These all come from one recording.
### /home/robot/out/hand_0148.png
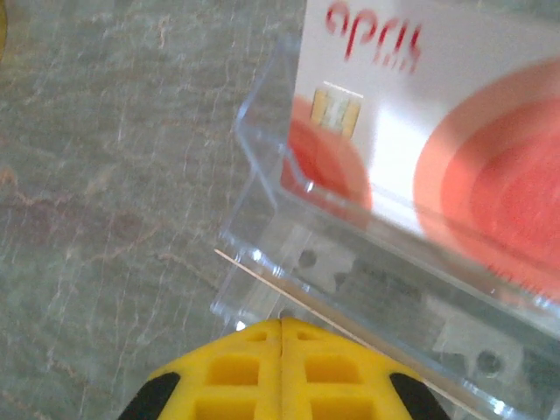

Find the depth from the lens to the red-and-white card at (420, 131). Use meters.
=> 0.064 metres
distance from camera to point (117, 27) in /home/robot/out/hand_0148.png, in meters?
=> 0.228 metres
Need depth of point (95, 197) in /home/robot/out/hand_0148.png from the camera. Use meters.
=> 0.201 metres
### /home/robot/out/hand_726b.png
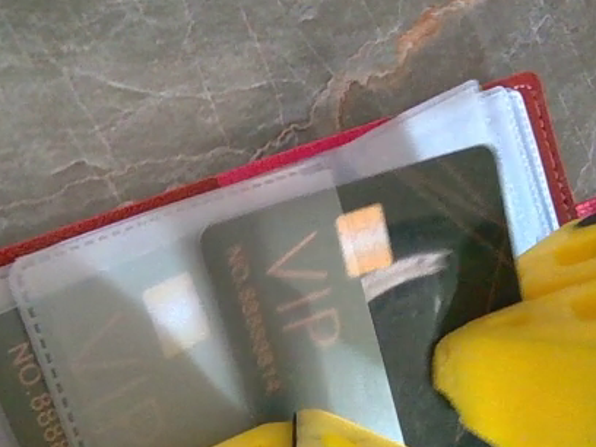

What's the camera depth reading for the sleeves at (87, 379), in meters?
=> 0.077 metres
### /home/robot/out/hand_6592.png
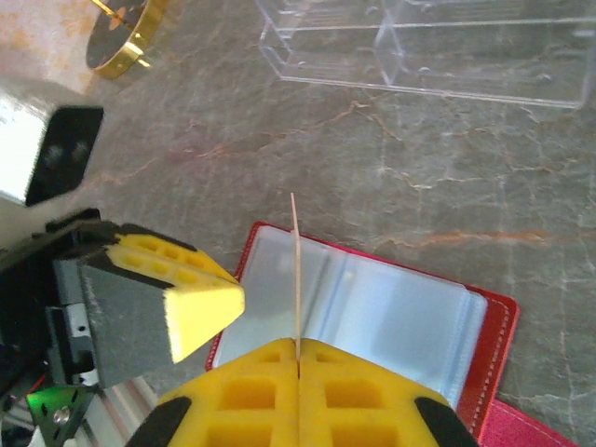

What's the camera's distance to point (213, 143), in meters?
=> 0.310 metres
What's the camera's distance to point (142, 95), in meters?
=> 0.415 metres
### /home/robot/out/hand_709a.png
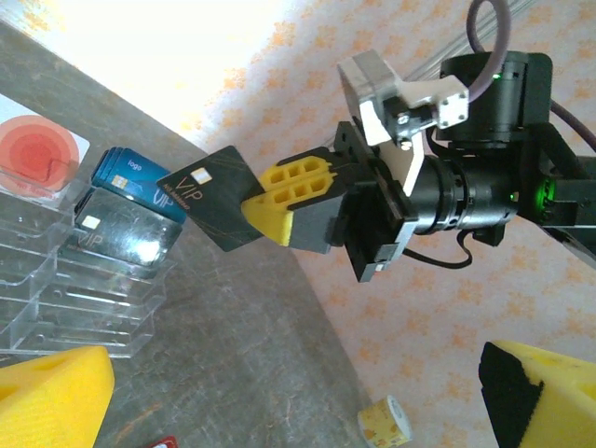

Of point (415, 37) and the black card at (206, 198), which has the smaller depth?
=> the black card at (206, 198)
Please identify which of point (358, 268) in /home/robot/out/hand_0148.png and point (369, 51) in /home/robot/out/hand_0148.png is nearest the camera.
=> point (369, 51) in /home/robot/out/hand_0148.png
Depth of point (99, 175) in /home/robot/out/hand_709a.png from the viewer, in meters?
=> 0.278 metres
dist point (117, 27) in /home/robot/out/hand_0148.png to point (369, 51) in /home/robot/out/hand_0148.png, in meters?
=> 0.228 metres
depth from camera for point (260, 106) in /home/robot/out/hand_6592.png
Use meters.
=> 0.287 metres
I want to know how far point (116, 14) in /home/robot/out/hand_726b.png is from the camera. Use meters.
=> 0.096 metres
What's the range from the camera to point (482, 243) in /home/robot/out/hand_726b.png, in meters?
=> 0.105 metres
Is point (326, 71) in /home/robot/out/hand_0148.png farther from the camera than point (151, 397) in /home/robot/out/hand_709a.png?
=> no
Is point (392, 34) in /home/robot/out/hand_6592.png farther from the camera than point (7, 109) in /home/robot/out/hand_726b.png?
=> yes
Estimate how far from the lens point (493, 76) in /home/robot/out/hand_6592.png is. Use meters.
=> 0.187 metres
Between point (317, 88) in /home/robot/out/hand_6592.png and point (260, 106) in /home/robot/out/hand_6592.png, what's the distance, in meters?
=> 0.052 metres
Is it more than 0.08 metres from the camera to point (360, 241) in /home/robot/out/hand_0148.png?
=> yes
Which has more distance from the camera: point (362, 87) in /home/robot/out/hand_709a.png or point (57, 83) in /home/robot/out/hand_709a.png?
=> point (57, 83) in /home/robot/out/hand_709a.png
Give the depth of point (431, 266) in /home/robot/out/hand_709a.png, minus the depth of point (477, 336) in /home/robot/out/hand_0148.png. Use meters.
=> 0.651 metres
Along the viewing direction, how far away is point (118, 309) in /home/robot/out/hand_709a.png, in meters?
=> 0.344 metres
